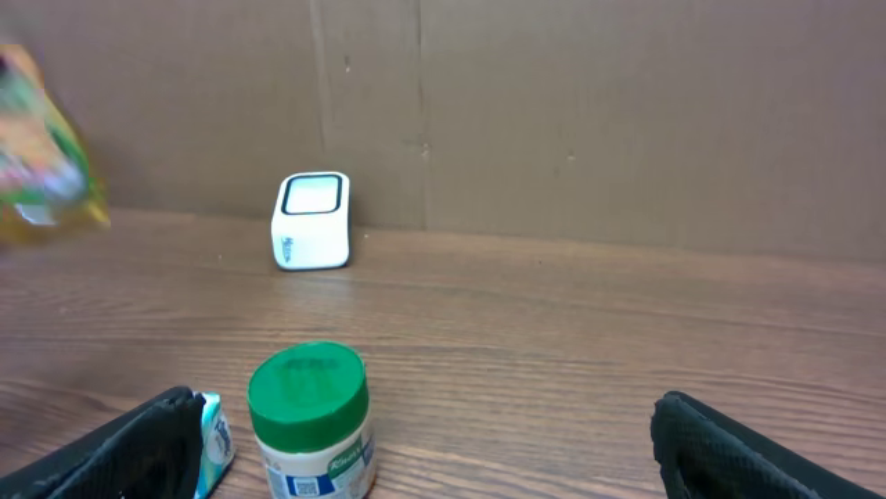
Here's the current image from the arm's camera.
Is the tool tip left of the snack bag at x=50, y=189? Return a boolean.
false

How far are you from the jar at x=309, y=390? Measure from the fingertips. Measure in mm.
173 mm, roughly.

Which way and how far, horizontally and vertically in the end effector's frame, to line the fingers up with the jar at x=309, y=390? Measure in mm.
It's 72 mm left and 102 mm down in the gripper's frame.

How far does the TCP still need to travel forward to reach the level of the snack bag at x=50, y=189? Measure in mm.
Something like 184 mm.

